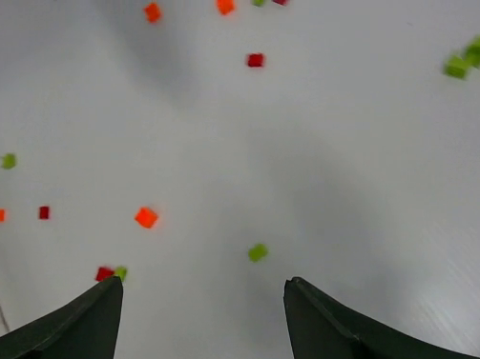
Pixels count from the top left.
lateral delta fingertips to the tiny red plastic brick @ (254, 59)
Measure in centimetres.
right by 5.0
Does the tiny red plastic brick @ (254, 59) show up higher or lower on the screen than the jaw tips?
higher
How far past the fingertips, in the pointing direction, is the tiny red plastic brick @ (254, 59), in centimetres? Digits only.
28.9
